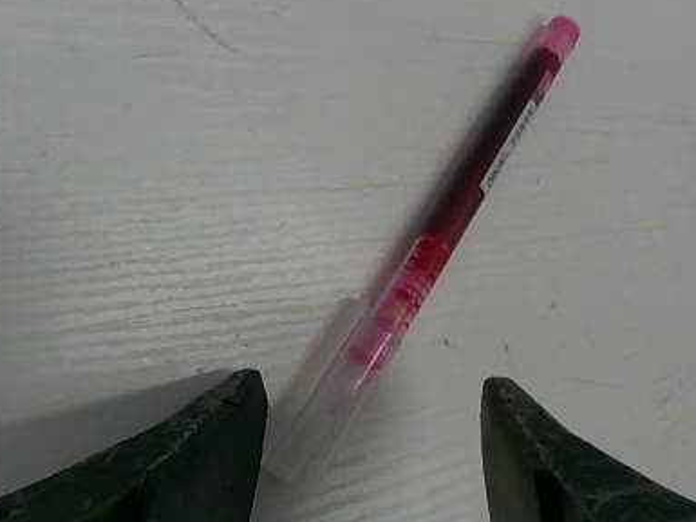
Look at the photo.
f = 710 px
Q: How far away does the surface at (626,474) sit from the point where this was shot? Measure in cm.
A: Approx. 8.8 centimetres.
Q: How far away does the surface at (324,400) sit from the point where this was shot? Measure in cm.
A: Approx. 16.0 centimetres.
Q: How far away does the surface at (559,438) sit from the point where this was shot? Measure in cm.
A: Approx. 10.4 centimetres.
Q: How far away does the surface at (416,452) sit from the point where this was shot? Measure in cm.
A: Approx. 17.0 centimetres.
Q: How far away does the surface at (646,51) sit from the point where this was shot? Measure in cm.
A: Approx. 21.8 centimetres.
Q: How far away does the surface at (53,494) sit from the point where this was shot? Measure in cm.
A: Approx. 8.6 centimetres.
